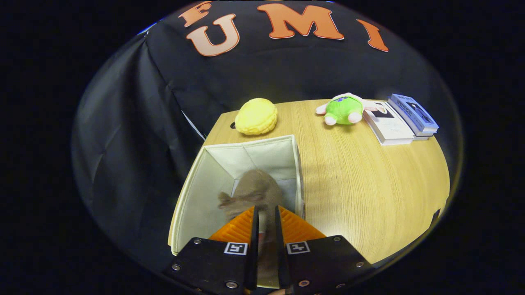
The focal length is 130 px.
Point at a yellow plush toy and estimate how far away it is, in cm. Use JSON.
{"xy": [256, 116], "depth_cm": 42.3}
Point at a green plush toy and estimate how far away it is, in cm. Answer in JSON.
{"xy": [342, 110], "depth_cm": 34.5}
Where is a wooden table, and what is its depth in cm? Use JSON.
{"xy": [369, 192], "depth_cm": 25.0}
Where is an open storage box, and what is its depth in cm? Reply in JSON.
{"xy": [197, 192], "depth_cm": 22.2}
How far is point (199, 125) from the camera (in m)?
0.865
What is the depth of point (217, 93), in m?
0.683
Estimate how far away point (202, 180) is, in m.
0.241
